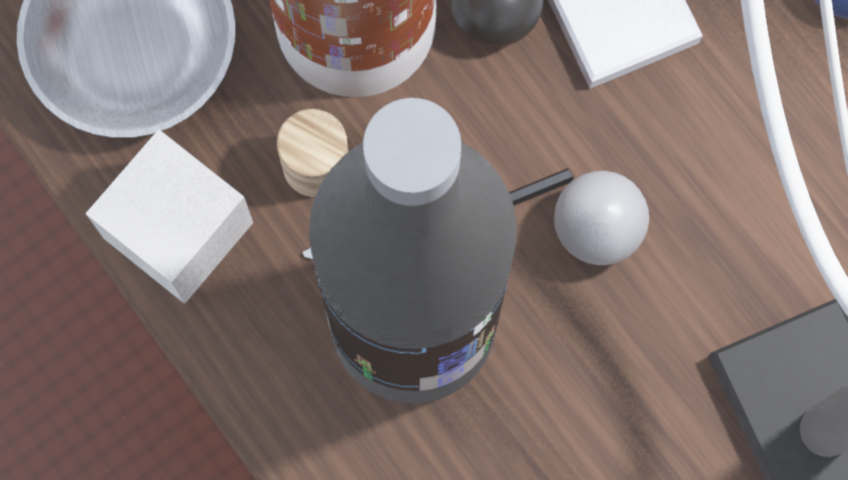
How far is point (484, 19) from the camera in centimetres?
87.4

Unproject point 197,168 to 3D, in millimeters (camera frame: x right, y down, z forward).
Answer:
(-100, -32, 845)

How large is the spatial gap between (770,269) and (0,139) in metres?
0.893

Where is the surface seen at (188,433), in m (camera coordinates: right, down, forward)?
(-0.191, 0.157, 1.554)

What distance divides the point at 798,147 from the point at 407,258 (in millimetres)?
310

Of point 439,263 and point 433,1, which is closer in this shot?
point 439,263

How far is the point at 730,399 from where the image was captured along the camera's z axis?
865mm

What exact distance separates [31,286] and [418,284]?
97.0 centimetres

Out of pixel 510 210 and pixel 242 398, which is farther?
pixel 242 398

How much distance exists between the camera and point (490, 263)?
0.681 meters

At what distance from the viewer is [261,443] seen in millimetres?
867

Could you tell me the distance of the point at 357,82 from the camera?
2.891 ft

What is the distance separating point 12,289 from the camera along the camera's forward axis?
62.18 inches

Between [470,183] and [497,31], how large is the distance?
0.229 metres

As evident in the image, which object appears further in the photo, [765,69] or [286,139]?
[286,139]

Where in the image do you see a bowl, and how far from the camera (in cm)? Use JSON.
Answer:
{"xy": [125, 60], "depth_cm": 90.3}

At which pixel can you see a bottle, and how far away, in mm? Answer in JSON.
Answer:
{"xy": [412, 254], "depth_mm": 651}

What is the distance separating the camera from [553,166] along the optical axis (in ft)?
2.941

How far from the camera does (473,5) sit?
2.868 ft
